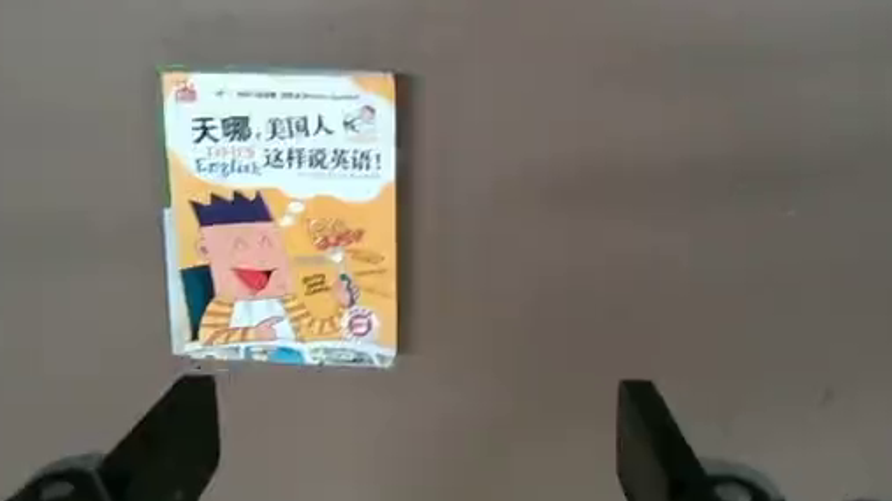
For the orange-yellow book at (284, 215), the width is 18.3 centimeters.
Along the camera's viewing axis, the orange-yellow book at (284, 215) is 53.0 centimeters out.
